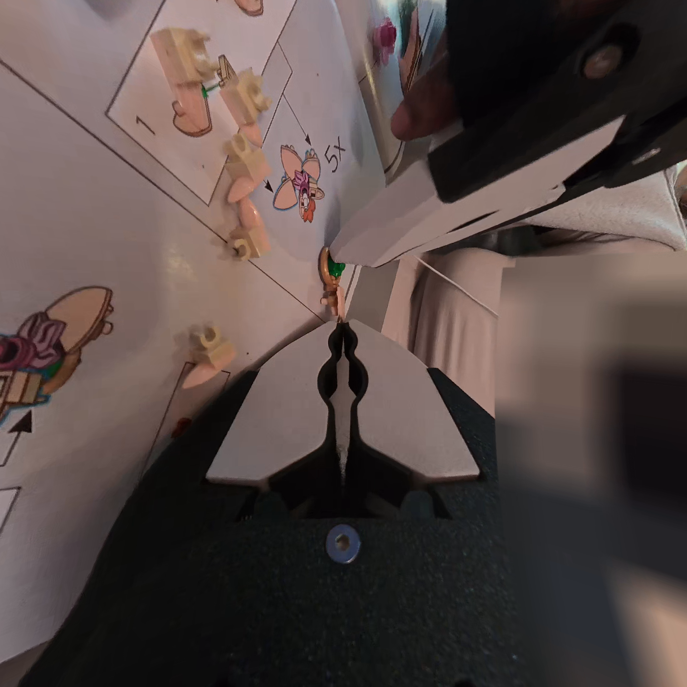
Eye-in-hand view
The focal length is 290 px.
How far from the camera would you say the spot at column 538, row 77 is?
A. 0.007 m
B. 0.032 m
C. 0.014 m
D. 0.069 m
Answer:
D.
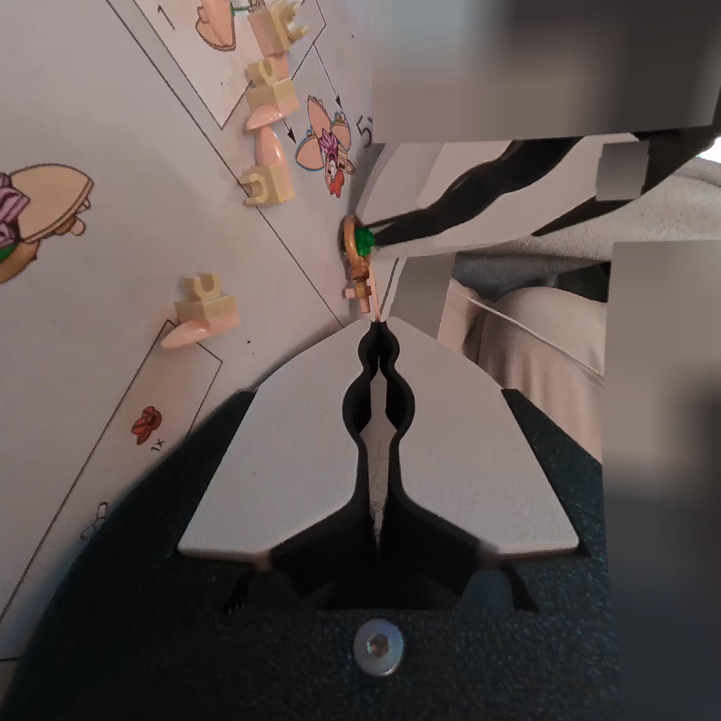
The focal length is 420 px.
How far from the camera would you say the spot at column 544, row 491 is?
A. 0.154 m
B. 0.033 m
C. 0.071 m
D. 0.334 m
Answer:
C.
